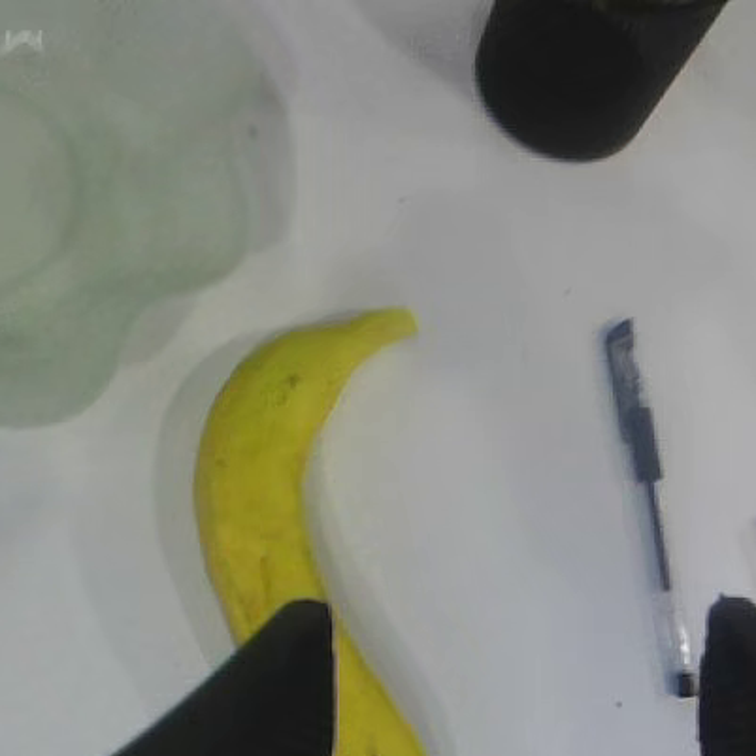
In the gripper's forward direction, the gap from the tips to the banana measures 18.1 centimetres.
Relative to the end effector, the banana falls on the left.
